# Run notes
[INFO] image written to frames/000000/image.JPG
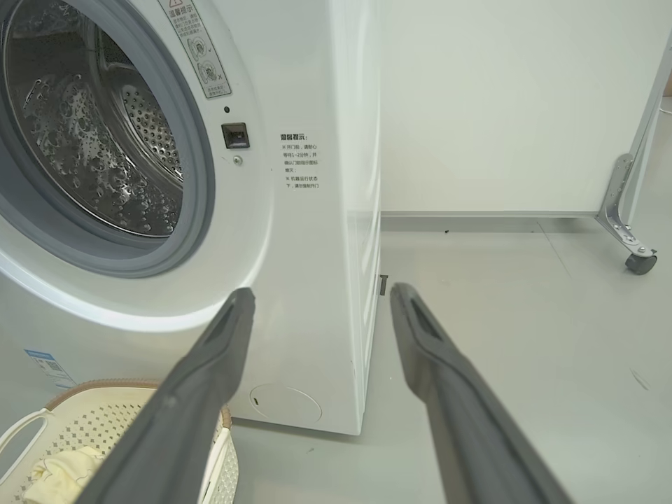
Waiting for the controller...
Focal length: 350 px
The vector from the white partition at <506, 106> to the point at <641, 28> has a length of 285 mm.
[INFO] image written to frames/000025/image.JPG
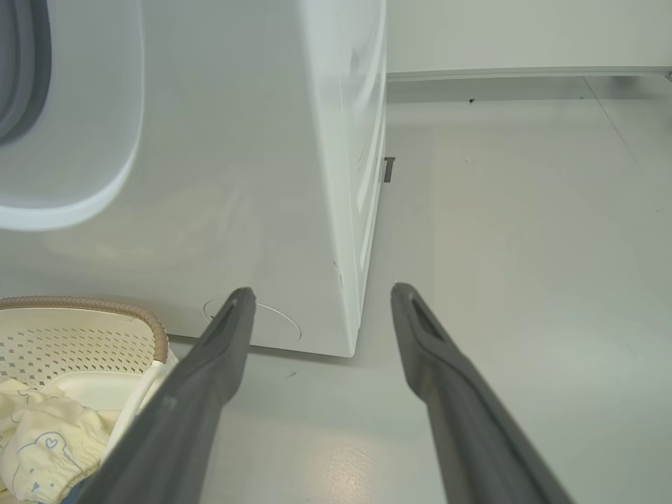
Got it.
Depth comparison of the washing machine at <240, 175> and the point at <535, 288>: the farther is the point at <535, 288>.
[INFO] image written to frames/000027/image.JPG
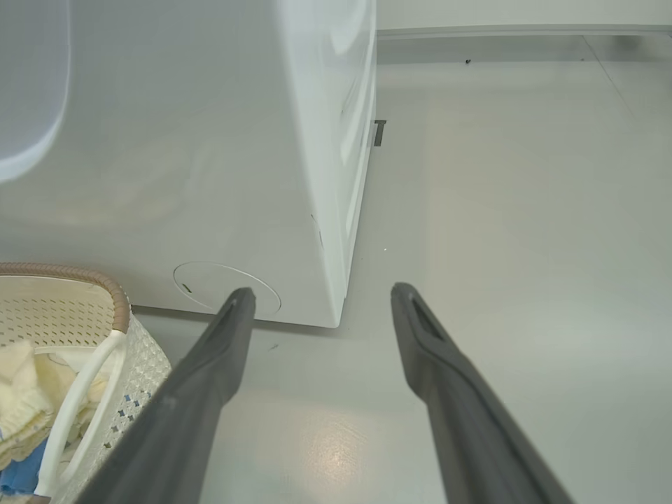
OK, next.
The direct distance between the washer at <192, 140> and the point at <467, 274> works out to 350 mm.
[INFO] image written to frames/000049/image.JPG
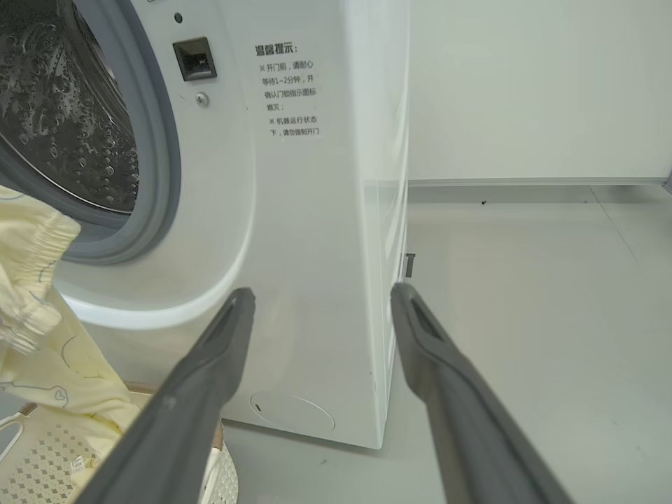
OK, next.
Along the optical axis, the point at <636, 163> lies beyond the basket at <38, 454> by 365 mm.
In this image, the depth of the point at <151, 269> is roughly 330 mm.
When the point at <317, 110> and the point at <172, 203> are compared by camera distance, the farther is the point at <172, 203>.
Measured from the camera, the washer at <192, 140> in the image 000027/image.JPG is 186 mm away.
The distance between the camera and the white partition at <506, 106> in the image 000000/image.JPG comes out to 804 mm.
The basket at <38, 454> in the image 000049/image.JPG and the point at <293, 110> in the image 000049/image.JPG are 514 mm apart.
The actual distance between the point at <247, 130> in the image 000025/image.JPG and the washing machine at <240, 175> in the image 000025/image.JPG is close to 33 mm.
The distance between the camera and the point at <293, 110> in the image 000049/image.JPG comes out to 182 mm.
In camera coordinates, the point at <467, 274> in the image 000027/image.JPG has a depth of 427 mm.
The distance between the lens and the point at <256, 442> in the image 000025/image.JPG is 372 mm.
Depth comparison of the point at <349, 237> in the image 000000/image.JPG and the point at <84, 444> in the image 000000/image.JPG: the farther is the point at <84, 444> in the image 000000/image.JPG.
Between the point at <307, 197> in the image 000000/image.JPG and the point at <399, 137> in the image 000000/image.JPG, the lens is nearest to the point at <307, 197> in the image 000000/image.JPG.
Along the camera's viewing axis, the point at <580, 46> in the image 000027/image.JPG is 740 mm out.
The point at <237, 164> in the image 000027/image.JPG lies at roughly 195 mm from the camera.
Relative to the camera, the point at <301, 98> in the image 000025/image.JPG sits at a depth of 161 mm.
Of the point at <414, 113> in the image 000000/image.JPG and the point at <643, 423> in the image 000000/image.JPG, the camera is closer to the point at <643, 423> in the image 000000/image.JPG.
